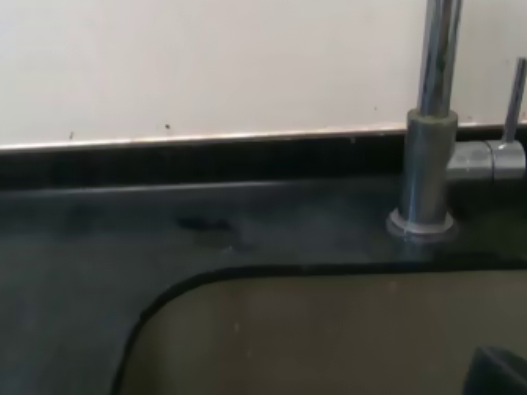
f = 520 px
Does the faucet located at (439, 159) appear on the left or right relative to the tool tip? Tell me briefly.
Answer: Right, no doubt.
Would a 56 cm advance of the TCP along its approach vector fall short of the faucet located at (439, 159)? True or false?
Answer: False
